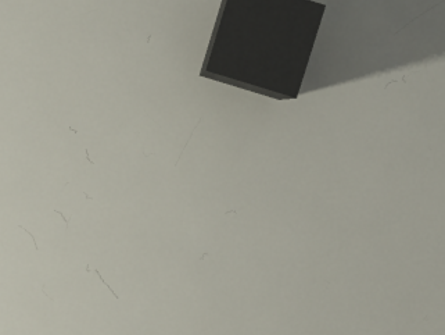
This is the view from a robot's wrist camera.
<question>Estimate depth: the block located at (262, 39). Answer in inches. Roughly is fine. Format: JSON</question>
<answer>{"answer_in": 8}</answer>
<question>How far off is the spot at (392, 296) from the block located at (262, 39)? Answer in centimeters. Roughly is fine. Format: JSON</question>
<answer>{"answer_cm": 10}</answer>
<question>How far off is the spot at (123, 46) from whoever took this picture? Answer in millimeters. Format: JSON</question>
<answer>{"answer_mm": 224}</answer>
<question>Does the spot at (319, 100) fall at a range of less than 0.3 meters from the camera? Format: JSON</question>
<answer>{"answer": true}</answer>
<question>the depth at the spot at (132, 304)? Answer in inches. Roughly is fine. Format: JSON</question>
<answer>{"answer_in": 9}</answer>
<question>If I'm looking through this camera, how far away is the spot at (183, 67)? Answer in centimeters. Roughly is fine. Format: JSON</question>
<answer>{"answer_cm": 23}</answer>
